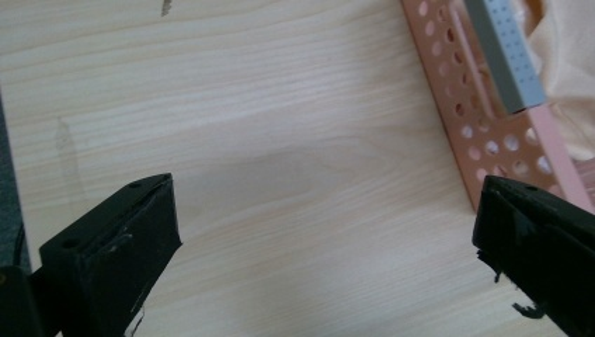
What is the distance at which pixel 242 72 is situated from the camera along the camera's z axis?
0.697ft

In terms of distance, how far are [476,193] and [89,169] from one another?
10.06 inches

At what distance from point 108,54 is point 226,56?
78 millimetres

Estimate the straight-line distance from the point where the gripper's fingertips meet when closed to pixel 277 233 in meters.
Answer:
0.095

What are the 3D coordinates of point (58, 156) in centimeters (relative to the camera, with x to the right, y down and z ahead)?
(-15.1, -0.8, 19.0)

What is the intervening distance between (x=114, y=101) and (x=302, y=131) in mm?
126

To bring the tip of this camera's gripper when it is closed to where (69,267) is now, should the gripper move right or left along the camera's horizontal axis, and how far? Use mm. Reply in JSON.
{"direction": "left", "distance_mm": 51}

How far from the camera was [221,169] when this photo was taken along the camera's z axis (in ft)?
0.658

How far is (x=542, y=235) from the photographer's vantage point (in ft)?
0.224

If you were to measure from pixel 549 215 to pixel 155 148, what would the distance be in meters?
0.200

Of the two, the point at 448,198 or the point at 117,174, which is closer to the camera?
the point at 117,174

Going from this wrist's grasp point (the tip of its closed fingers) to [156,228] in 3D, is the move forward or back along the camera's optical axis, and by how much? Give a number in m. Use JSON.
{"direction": "back", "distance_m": 0.035}

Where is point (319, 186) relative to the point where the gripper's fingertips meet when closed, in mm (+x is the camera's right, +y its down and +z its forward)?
(5, 4, 93)

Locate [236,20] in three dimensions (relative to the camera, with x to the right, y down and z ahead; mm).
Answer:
(-44, -107, 218)

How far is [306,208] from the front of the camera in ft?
0.667

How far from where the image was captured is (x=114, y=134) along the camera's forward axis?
0.196 m

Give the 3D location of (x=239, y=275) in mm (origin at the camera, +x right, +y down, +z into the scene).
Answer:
(-37, 68, 192)

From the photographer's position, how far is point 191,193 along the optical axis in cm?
19.6

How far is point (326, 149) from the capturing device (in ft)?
0.692

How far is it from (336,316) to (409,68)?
0.602 feet

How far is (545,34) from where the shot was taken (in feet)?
0.694

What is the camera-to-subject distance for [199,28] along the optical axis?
214 mm

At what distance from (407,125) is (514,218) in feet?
0.504
